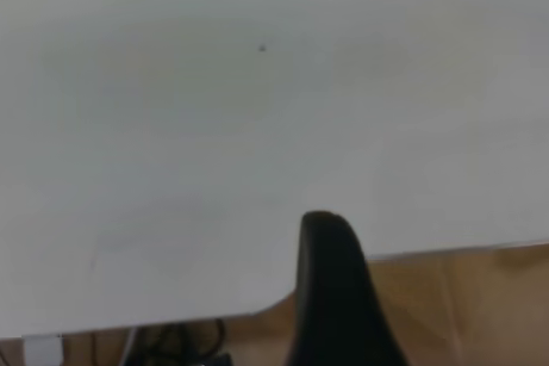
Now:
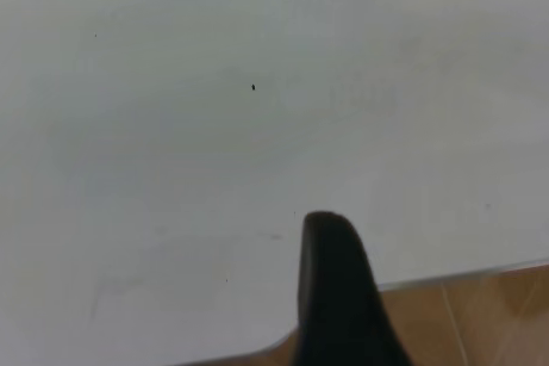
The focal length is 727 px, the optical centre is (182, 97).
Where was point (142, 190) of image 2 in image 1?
[145, 145]
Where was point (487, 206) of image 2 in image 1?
[490, 181]
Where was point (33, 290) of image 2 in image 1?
[32, 239]
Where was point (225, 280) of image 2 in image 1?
[224, 240]
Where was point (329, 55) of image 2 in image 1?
[342, 17]
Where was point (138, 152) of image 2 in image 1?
[143, 106]
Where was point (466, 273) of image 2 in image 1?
[463, 246]
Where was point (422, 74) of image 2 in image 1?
[436, 42]
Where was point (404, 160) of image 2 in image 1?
[410, 130]
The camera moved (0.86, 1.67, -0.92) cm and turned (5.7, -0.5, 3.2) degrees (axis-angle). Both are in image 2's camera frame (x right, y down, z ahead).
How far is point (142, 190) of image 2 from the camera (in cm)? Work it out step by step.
Same point in image 1: (145, 145)
Lens distortion: small
With the camera's turn undone = (145, 145) rotated by (-5.7, 0.5, -3.2) degrees = (156, 220)
Shift in y = 220 - 190 = 30 px
Pixels from centre = 220 - 97 = 123 px
Depth = (focal length × move down - pixels from centre × move ahead) / shift = (727 × 1.67 - 123 × (-0.92)) / 30 = (1214.09 - (-113.16)) / 30 = 1327.25 / 30 = 44.2 cm
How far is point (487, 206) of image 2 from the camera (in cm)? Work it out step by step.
Same point in image 1: (490, 181)
Lens distortion: small
With the camera's turn undone = (490, 181) rotated by (-5.7, 0.5, -3.2) degrees = (509, 238)
Shift in y = 238 - 206 = 32 px
Pixels from centre = 238 - 97 = 141 px
Depth = (focal length × move down - pixels from centre × move ahead) / shift = (727 × 1.67 - 141 × (-0.92)) / 32 = (1214.09 - (-129.72)) / 32 = 1343.81 / 32 = 42.0 cm
